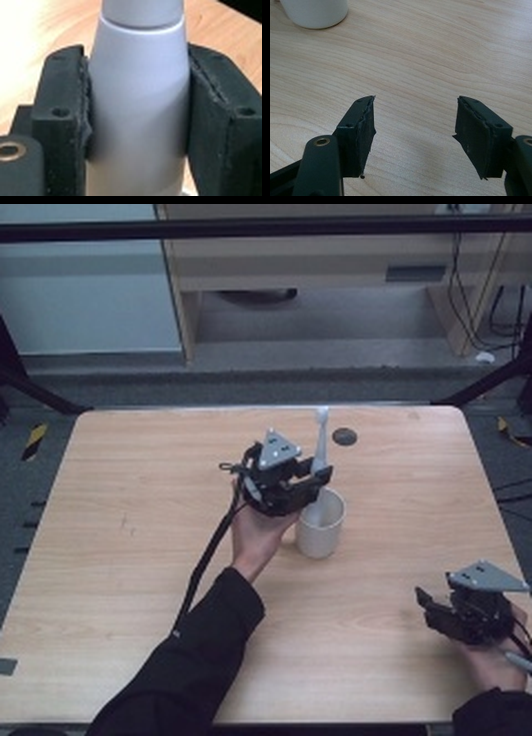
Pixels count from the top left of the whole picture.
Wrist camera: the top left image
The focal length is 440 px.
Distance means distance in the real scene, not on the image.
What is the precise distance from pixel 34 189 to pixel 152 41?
0.128 feet

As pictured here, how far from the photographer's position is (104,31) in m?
0.09

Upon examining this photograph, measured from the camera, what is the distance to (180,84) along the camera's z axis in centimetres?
9.3

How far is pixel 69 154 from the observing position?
0.250 feet

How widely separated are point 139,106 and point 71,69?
0.054ft

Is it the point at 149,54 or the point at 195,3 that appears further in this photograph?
the point at 195,3

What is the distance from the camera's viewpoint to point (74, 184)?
0.08m

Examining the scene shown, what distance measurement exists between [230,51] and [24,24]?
0.612ft

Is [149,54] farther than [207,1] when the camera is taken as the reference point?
No

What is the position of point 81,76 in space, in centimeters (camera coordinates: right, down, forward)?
(-1.1, -0.5, 9.1)

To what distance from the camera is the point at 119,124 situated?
0.09 m

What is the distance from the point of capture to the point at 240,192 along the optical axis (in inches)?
3.25

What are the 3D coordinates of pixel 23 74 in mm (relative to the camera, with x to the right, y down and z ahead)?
(-85, -18, 336)

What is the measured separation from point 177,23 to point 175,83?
1.2 cm

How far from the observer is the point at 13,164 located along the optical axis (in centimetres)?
6.7

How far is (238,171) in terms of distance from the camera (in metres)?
0.08
